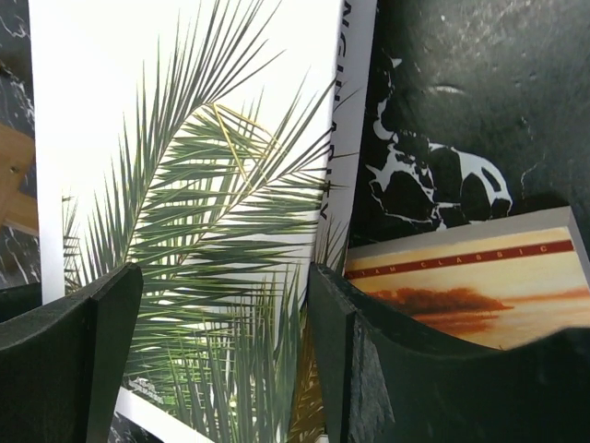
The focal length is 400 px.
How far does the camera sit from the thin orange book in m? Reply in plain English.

The camera sees the thin orange book at a depth of 0.150 metres.

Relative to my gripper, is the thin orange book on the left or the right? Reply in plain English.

Relative to my fingers, the thin orange book is on my right.

